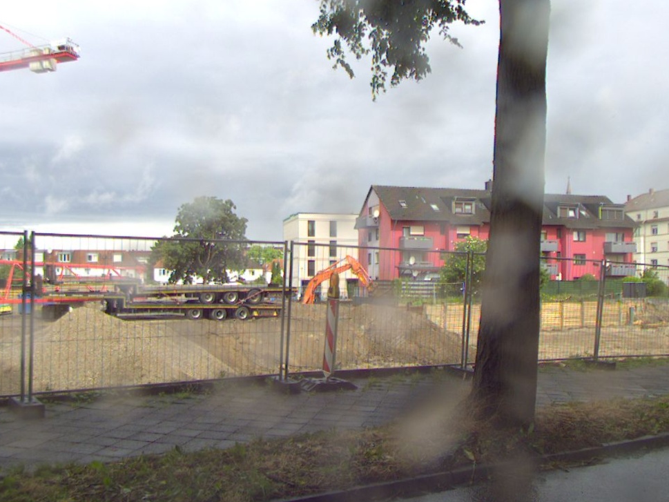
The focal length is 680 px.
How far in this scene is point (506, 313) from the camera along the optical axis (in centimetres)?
691

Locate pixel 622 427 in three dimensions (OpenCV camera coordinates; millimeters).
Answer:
(3046, 1805, 7403)

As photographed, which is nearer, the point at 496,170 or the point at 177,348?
the point at 496,170

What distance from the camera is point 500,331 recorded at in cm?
690

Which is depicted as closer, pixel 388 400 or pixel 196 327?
pixel 388 400

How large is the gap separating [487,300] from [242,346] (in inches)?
1123

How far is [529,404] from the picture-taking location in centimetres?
802

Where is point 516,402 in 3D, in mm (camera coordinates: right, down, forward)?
(1814, 1459, 6883)

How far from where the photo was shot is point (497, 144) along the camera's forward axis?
7017mm

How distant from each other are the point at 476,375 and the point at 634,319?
230ft

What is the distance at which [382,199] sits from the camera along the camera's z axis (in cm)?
8069

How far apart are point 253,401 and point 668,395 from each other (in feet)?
18.7

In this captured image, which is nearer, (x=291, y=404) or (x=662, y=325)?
(x=291, y=404)

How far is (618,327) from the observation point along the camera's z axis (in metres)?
58.9

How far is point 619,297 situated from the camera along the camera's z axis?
72.9 meters

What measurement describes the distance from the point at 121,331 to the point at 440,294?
4650cm

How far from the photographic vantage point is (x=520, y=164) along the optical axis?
6916 millimetres

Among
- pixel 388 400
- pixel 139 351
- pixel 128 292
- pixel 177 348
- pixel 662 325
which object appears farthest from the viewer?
pixel 662 325

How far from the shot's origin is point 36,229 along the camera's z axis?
7331 mm

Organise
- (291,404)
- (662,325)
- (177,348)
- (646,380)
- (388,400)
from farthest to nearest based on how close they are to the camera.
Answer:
(662,325) > (177,348) > (646,380) > (291,404) > (388,400)

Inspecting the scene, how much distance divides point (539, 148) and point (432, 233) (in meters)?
74.6

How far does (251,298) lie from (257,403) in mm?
30029

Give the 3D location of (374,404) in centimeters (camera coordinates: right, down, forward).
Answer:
(48, 179, 824)
